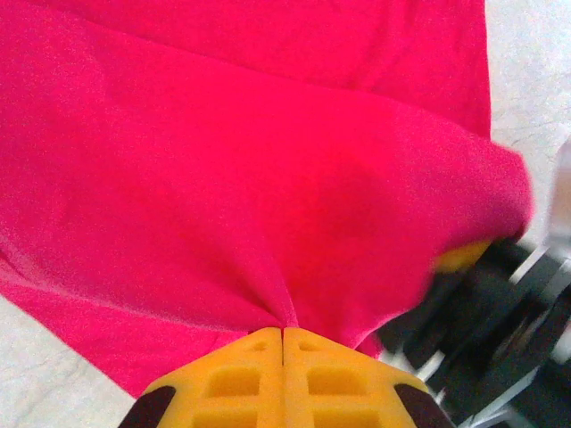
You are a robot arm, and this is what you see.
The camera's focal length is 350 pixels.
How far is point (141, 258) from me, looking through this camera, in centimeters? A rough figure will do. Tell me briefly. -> 19 cm, roughly.
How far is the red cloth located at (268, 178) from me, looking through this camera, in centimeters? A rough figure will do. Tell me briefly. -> 23 cm, roughly.
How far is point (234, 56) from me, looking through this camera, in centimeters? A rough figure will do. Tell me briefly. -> 23 cm, roughly.
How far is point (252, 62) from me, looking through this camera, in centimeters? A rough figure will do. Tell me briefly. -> 24 cm, roughly.
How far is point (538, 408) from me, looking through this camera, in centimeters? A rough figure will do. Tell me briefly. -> 14 cm, roughly.
